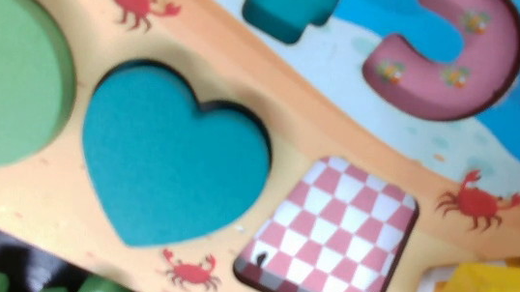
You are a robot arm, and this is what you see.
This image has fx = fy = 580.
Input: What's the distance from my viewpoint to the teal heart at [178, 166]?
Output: 11.4 centimeters.
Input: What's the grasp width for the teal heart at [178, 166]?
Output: 3.5 centimeters.
